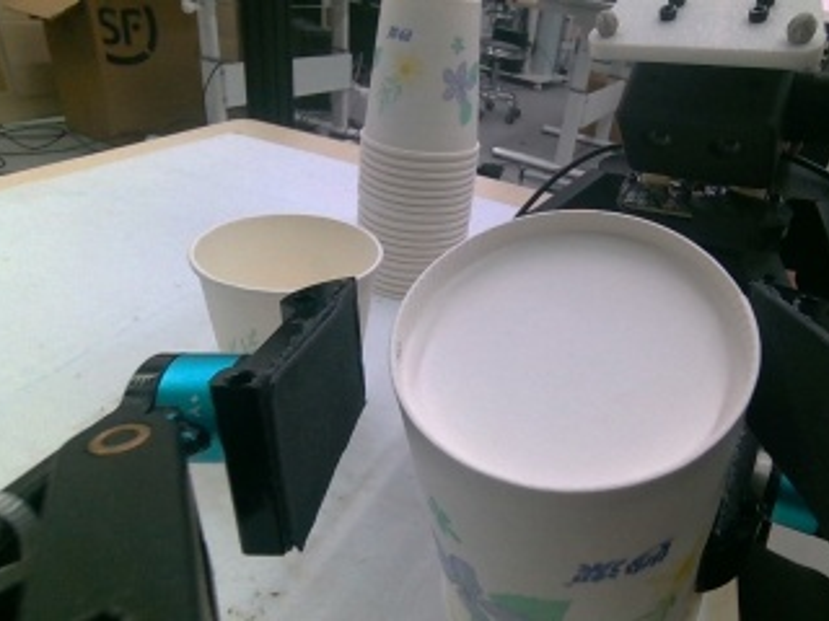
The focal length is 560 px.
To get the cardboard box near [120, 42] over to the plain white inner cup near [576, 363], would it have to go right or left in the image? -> right
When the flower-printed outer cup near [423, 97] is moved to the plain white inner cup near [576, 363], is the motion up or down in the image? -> down
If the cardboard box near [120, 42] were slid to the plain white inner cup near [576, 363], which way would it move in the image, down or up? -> down
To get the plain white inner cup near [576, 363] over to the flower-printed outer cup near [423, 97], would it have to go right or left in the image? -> left
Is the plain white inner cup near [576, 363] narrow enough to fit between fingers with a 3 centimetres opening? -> no
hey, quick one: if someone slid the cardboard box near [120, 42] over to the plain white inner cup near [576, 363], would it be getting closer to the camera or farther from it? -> closer
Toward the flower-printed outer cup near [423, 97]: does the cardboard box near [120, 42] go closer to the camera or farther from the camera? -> closer
